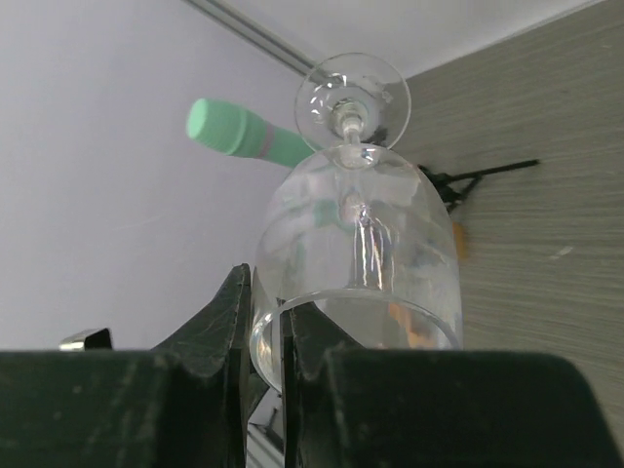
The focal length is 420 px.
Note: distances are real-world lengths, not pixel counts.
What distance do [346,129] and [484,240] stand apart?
373 millimetres

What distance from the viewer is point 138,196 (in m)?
0.707

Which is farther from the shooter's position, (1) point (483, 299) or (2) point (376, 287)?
(1) point (483, 299)

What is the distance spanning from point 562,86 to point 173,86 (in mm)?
597

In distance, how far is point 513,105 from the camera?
60.0 cm

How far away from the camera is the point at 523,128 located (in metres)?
0.576

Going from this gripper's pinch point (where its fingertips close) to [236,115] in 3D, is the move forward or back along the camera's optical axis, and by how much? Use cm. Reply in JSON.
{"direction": "forward", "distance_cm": 20.3}

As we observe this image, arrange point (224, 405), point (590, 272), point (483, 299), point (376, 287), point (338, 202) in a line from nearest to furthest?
point (224, 405), point (376, 287), point (338, 202), point (590, 272), point (483, 299)

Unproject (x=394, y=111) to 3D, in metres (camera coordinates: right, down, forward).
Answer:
(0.049, -0.073, 0.258)

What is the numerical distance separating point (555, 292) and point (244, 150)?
35.9cm

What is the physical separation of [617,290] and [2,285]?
30.64 inches

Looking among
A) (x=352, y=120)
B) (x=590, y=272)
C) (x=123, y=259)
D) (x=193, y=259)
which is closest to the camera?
(x=352, y=120)

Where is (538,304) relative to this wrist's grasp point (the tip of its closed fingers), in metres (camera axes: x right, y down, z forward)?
(0.260, 0.059, 0.328)

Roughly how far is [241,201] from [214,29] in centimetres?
32.7

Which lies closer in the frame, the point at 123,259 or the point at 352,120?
the point at 352,120

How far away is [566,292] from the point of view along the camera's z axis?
0.458m

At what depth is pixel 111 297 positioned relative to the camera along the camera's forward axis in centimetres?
68.5

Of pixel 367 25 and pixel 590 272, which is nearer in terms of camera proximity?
pixel 590 272

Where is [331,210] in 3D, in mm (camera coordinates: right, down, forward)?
(5, -7, 126)

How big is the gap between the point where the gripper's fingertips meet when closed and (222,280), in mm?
670

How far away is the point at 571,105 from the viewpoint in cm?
53.1

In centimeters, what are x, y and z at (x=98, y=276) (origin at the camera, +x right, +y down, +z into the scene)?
(-35.6, 7.1, 67.3)

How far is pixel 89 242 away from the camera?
0.664m

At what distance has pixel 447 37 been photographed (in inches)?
27.78

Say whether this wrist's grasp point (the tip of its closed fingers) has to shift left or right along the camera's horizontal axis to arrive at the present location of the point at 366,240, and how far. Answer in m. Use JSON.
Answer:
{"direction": "right", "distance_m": 0.031}

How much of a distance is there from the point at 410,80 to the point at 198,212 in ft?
1.546

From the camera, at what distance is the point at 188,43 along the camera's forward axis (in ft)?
2.463
